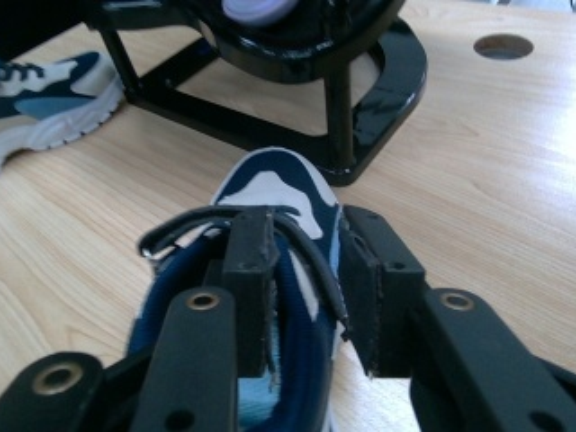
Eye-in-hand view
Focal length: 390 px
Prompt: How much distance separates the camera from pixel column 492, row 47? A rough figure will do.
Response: Approx. 373 mm

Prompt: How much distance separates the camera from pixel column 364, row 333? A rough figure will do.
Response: Approx. 81 mm

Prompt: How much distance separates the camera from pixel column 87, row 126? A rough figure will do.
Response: Approx. 372 mm

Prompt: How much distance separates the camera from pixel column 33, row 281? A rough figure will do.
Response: Approx. 266 mm

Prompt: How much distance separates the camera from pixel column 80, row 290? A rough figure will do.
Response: Approx. 256 mm

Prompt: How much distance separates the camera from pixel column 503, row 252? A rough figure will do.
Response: Approx. 234 mm

